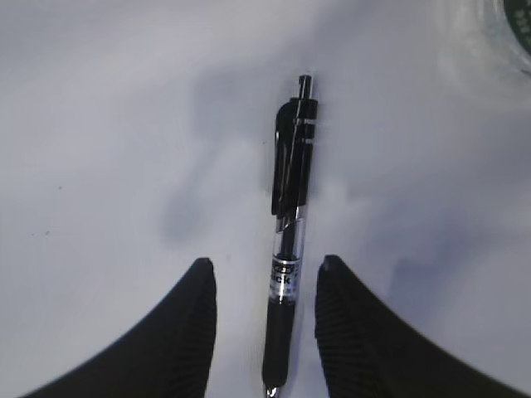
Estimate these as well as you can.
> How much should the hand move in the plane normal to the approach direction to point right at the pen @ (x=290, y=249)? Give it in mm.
12 right / 21 down
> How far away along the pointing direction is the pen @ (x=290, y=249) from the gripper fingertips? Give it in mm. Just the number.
42
